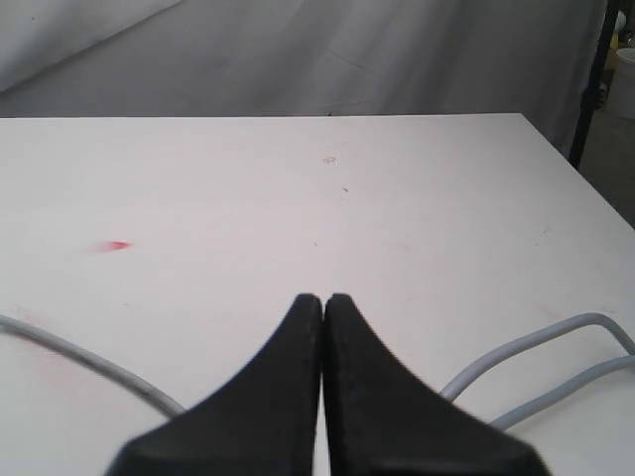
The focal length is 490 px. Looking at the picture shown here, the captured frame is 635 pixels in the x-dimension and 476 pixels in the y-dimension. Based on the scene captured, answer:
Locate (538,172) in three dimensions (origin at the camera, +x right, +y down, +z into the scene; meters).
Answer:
(0.247, -0.049, 0.548)

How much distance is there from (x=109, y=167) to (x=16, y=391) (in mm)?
294

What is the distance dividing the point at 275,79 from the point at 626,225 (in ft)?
2.137

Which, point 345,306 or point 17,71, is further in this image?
point 17,71

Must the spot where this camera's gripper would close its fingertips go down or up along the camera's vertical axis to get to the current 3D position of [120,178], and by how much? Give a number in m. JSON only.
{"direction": "up", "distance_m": 0.073}

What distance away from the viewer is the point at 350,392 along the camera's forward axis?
73 millimetres

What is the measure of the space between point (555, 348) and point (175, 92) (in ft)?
2.595

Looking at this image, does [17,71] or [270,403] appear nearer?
[270,403]

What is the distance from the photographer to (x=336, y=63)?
921 millimetres

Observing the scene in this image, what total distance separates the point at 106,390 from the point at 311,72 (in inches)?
28.93

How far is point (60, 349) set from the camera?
0.338 metres

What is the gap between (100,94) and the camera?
0.909 meters

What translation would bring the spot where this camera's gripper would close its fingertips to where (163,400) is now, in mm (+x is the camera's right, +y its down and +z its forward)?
(-96, 80, 185)

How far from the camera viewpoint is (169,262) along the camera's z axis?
0.416 m

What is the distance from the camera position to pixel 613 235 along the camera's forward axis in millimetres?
451

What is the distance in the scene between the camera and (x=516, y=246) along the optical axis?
1.433 ft

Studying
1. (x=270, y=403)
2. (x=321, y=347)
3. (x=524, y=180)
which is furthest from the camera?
(x=524, y=180)

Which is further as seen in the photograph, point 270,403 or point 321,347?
point 321,347

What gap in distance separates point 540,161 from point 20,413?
0.547 m

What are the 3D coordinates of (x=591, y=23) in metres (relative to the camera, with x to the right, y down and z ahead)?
(0.486, -0.340, 0.870)

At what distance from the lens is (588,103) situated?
2.847 feet

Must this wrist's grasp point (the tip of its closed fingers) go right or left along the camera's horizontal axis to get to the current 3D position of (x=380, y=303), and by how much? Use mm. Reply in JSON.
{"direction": "right", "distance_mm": 48}

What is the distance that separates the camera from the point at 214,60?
2.947 feet

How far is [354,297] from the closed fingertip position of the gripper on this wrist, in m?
0.266

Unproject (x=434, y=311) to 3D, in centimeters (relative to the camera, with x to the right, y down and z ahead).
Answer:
(8.9, 7.3, 37.1)

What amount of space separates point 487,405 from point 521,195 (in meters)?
0.265

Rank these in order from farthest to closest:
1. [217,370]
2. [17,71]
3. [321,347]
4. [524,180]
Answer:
[17,71], [524,180], [217,370], [321,347]
